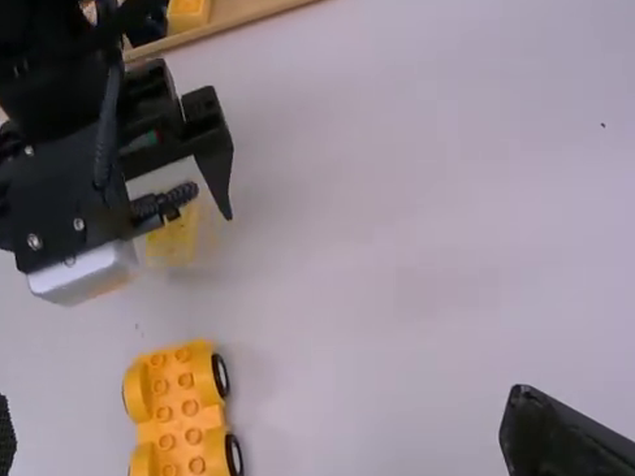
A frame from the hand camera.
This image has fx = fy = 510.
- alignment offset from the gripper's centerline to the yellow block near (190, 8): left: 5.7 cm, up: 5.4 cm
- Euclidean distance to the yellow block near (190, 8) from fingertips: 42.8 cm
